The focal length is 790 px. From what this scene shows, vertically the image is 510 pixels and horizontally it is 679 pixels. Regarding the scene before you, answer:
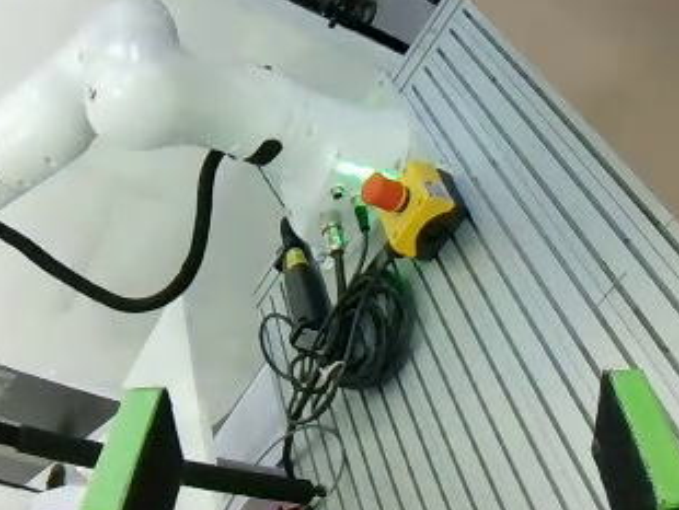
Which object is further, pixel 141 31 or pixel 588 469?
pixel 141 31

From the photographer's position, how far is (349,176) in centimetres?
91.6

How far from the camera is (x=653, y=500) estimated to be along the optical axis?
10.3cm

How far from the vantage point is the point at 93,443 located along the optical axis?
635 mm

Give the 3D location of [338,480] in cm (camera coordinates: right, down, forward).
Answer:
(-0.3, 26.8, 92.1)

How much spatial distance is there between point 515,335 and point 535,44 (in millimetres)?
276

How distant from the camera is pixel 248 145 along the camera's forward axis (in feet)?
2.906

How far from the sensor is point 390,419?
0.863 meters

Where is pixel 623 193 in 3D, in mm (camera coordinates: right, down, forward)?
(246, -50, 661)

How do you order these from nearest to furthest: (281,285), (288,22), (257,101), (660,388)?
(660,388) → (257,101) → (281,285) → (288,22)

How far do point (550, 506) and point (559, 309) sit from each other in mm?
176

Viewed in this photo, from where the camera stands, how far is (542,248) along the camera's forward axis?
0.734m

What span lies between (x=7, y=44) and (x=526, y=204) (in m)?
1.253

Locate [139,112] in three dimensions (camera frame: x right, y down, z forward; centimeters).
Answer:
(-20.3, -14.0, 77.5)

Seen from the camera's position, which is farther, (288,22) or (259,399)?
(288,22)

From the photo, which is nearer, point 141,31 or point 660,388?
point 660,388

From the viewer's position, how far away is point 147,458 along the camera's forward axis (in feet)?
0.434

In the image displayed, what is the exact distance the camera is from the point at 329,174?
0.927m

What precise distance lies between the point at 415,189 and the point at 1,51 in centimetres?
113.8

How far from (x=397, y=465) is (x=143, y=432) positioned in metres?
0.731

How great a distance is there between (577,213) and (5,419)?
73.1 cm

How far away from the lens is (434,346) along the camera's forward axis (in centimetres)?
83.3

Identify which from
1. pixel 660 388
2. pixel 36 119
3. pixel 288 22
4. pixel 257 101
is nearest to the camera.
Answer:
pixel 660 388
